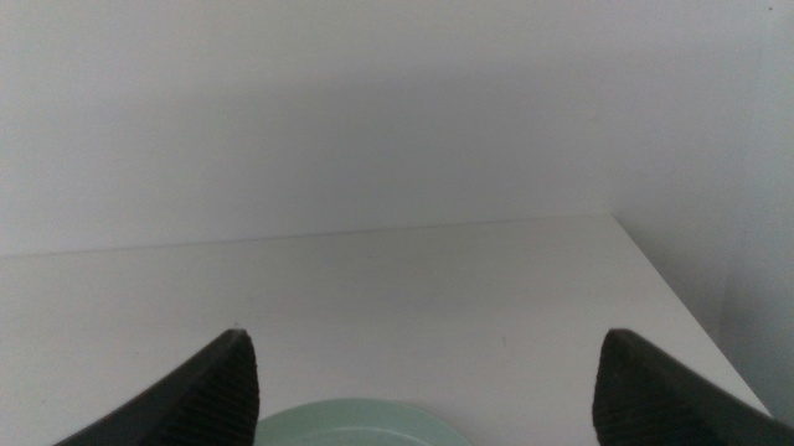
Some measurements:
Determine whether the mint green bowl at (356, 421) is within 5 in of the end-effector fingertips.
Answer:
No
